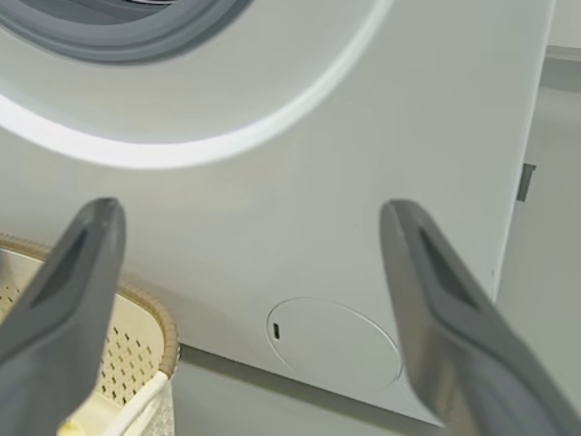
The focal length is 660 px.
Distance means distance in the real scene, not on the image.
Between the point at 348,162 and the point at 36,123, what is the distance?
25.9 centimetres

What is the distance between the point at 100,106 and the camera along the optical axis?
48.0cm

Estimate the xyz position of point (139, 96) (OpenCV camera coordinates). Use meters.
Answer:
(-0.110, -0.088, 0.462)

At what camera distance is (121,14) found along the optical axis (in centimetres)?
44.9

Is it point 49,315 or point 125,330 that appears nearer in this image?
point 49,315

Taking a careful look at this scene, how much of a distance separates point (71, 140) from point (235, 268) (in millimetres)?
163

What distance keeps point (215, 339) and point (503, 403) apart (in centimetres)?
51.3

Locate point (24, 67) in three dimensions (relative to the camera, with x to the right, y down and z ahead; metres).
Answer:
(-0.206, -0.117, 0.486)

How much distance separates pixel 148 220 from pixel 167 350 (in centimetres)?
11.0

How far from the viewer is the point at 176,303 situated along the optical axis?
56.1 centimetres

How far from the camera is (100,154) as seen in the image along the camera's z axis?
0.490 meters

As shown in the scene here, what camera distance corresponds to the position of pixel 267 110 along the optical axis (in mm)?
428

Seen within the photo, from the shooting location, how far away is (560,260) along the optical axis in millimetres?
741

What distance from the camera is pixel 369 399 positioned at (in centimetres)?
55.3

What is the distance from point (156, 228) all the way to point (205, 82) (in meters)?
0.135

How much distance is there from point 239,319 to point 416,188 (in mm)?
208

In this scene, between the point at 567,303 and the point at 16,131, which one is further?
the point at 567,303

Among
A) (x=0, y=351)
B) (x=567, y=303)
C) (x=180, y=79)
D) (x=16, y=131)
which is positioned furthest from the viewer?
(x=567, y=303)

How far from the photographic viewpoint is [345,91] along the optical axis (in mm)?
385

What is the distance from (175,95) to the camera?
17.73 inches

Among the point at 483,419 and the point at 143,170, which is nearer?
the point at 483,419

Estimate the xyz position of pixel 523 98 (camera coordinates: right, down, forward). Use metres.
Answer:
(0.120, -0.064, 0.356)

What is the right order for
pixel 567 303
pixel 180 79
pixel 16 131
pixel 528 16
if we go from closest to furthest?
pixel 528 16, pixel 180 79, pixel 16 131, pixel 567 303
